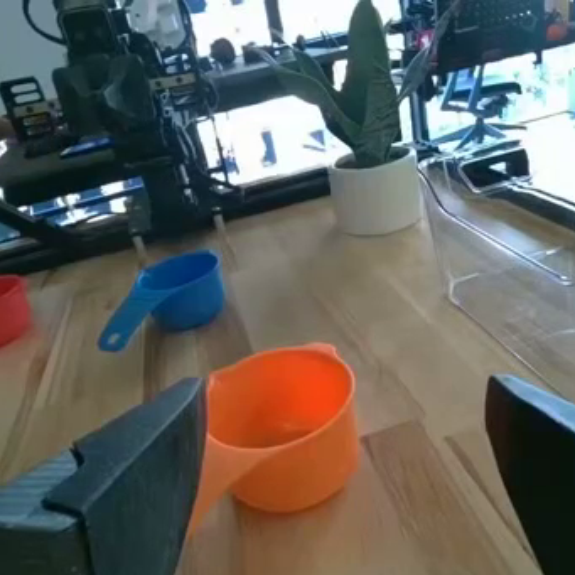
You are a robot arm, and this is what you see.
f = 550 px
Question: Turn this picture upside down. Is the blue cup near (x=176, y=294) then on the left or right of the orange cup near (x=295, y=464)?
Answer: right

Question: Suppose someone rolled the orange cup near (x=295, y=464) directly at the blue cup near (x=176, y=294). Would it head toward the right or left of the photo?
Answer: left

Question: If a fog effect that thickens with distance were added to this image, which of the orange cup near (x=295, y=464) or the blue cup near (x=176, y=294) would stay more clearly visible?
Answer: the orange cup

